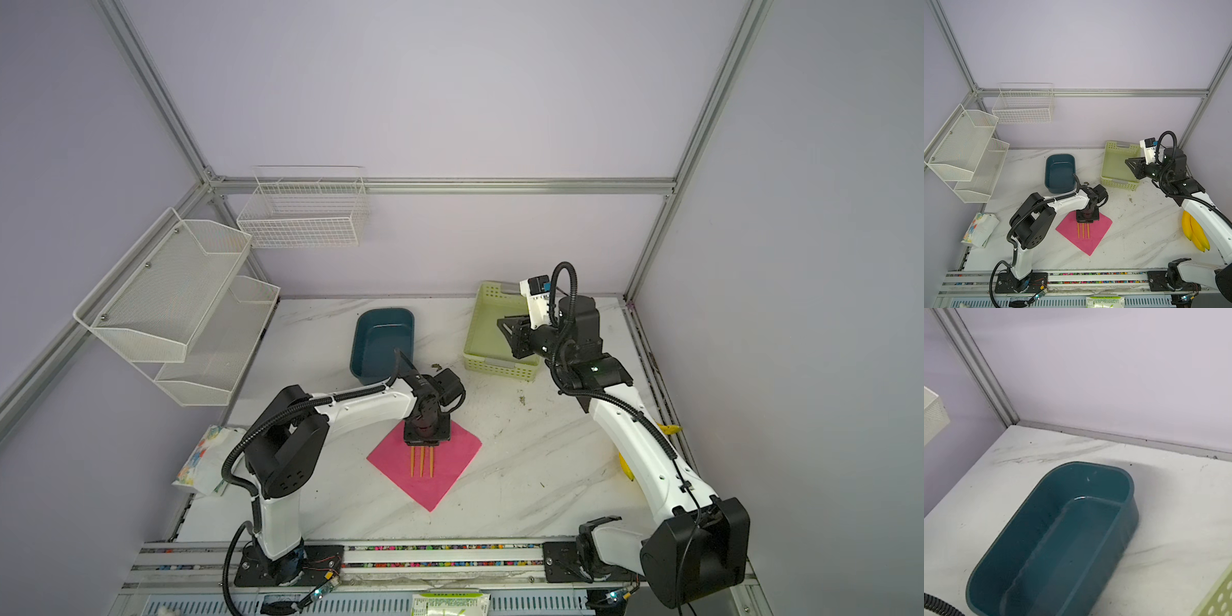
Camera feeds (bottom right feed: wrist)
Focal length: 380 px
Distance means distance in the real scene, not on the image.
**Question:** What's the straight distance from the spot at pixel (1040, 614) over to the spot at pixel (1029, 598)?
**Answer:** Roughly 3.2 centimetres.

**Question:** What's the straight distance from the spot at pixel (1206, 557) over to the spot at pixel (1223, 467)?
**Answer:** Roughly 14.4 centimetres.

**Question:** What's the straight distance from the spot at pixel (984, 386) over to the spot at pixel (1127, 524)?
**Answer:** Roughly 52.7 centimetres.

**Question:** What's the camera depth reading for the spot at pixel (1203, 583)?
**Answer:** Roughly 42.6 centimetres.

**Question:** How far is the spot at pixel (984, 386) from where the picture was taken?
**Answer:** Roughly 88.1 centimetres.

